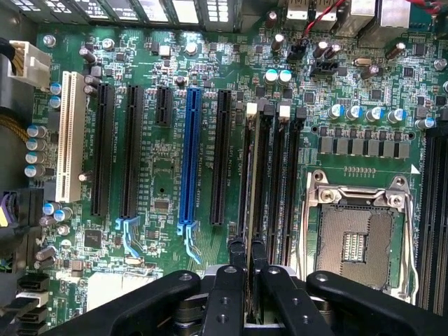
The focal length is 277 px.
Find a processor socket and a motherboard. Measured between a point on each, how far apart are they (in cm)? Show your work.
Processor socket: pixel (356, 237), depth ≈ 18.8 cm
Motherboard: pixel (161, 161), depth ≈ 19.3 cm
Difference in the image plane ≈ 14.5 cm
Depth difference = 19.3 − 18.8 = 0.5 cm
Distance = √(difference in the image plane² + depth difference²) = √(14.5² + 0.5²) = 14.5 cm
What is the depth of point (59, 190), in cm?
17.9
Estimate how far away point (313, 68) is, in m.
0.184
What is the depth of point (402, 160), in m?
0.188
